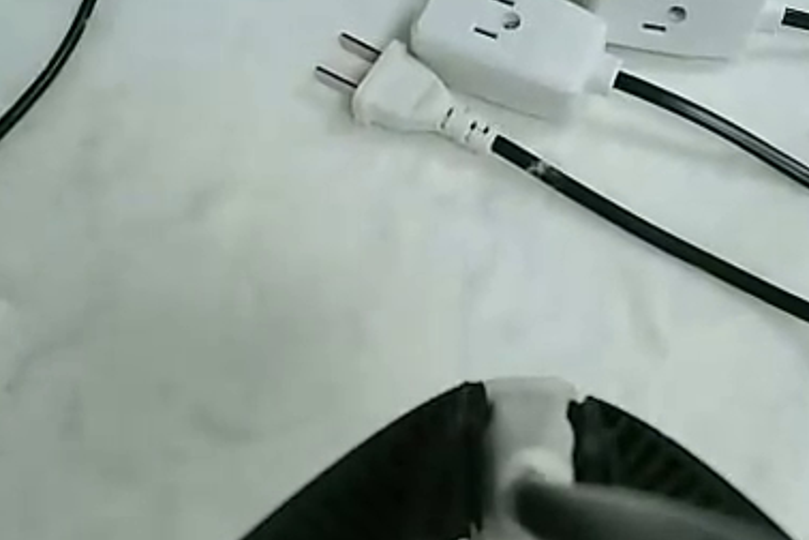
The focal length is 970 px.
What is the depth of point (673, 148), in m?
0.278
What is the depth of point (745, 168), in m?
0.278
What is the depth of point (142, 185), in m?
0.260
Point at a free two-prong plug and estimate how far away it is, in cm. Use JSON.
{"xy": [392, 84], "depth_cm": 26.0}
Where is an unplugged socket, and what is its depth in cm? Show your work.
Location: (504, 39)
Edges: (421, 12), (610, 81)
Span in the image = √((610 - 421)² + (81 - 12)²) = 201 px
Actual span ≈ 5.4 cm
Distance from the camera = focal length · actual span / span in the image = 970 · 5.4 / 201 = 26.1 cm
